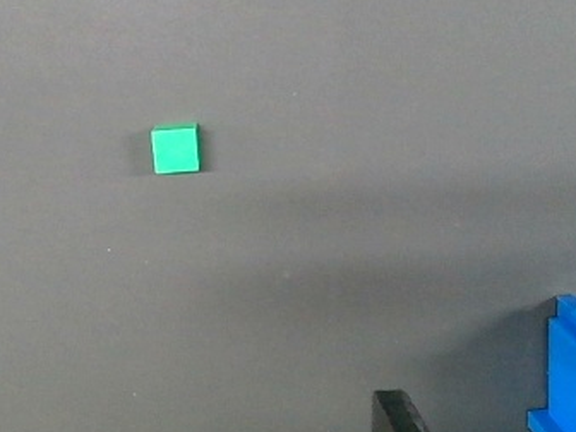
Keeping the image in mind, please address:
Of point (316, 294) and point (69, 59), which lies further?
point (316, 294)

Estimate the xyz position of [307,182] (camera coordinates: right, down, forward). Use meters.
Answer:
(0.016, -0.029, 0.579)

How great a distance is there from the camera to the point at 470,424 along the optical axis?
65.6 centimetres

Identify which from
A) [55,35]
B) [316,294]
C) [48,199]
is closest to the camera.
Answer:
[55,35]

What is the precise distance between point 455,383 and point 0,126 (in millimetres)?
471

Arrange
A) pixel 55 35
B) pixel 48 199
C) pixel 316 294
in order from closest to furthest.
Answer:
1. pixel 55 35
2. pixel 48 199
3. pixel 316 294

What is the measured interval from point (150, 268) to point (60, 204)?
96mm

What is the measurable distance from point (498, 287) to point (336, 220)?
0.526 ft

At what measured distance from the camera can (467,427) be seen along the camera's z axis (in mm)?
656

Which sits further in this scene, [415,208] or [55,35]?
[415,208]

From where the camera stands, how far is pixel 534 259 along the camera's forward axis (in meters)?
0.62

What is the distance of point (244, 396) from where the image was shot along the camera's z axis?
24.71 inches

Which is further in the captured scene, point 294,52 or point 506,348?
point 506,348

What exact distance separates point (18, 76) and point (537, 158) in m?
0.45

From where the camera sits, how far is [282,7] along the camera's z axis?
537mm

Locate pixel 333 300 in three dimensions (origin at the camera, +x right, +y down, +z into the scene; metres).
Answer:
(0.039, 0.076, 0.610)

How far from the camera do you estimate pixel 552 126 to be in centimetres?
58.5

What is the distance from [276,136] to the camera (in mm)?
565

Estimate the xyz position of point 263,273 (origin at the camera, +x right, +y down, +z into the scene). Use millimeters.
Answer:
(-23, 51, 597)

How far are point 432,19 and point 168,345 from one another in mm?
365

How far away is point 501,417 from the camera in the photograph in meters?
0.66

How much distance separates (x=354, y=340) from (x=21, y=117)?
355 millimetres

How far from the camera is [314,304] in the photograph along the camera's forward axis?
60.9 cm
